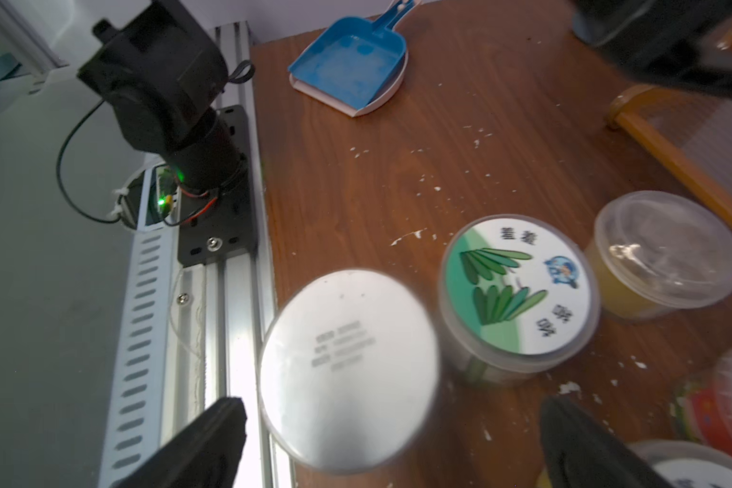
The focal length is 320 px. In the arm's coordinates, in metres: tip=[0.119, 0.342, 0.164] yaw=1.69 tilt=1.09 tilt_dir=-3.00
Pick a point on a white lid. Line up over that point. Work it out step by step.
White lid: at (349, 366)
Spot straight below the gripper: (386, 433)
Offset right in the image ≈ -0.016 m
Offset up in the image ≈ 0.024 m
Image right, in the arm's axes = (cos(yaw), sin(yaw)) = (cos(1.69), sin(1.69)) = (-0.119, 0.993)
Image up, in the arm's axes = (-sin(yaw), cos(yaw)) = (-0.993, -0.119)
Move = offset right · image right + offset up · image up = -0.016 · (-0.119, 0.993) + 0.024 · (-0.993, -0.119) = (-0.022, -0.019) m
New position = tip + move = (0.119, 0.342) + (-0.022, -0.019) = (0.097, 0.323) m
Distance to move = √((-0.022)² + (-0.019)²) = 0.029 m
Lined up to begin with (within 0.02 m)? 0.029 ≥ 0.02, so no
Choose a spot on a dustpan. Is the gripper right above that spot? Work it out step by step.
Dustpan: at (349, 62)
Spot straight below the gripper: (386, 433)
Offset right in the image ≈ -0.052 m
Offset up in the image ≈ 0.411 m
Image right, in the arm's axes = (cos(yaw), sin(yaw)) = (cos(1.69), sin(1.69)) = (-0.119, 0.993)
Image up, in the arm's axes = (-sin(yaw), cos(yaw)) = (-0.993, -0.119)
Move = offset right · image right + offset up · image up = -0.052 · (-0.119, 0.993) + 0.411 · (-0.993, -0.119) = (-0.402, -0.101) m
New position = tip + move = (0.119, 0.342) + (-0.402, -0.101) = (-0.283, 0.241) m
Distance to move = √((-0.402)² + (-0.101)²) = 0.414 m
Lined up (within 0.02 m)? 0.414 ≥ 0.02, so no
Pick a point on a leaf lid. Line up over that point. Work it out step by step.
Leaf lid: at (517, 286)
Spot straight below the gripper: (386, 433)
Offset right in the image ≈ 0.073 m
Offset up in the image ≈ 0.069 m
Image right, in the arm's axes = (cos(yaw), sin(yaw)) = (cos(1.69), sin(1.69)) = (-0.119, 0.993)
Image up, in the arm's axes = (-sin(yaw), cos(yaw)) = (-0.993, -0.119)
Move = offset right · image right + offset up · image up = 0.073 · (-0.119, 0.993) + 0.069 · (-0.993, -0.119) = (-0.077, 0.064) m
New position = tip + move = (0.119, 0.342) + (-0.077, 0.064) = (0.042, 0.406) m
Distance to move = √((-0.077)² + 0.064²) = 0.100 m
Lined up to begin with (within 0.02 m)? 0.100 ≥ 0.02, so no
